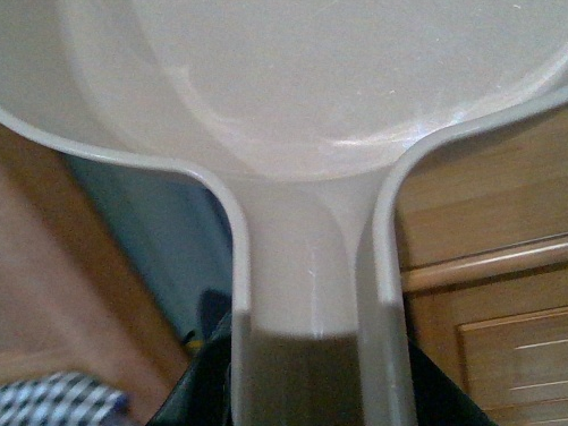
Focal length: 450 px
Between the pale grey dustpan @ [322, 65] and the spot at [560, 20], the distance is three inches.
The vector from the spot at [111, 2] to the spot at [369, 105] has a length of five inches.
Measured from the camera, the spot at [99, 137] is six inches away.
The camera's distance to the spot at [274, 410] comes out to three inches.
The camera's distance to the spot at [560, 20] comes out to six inches.
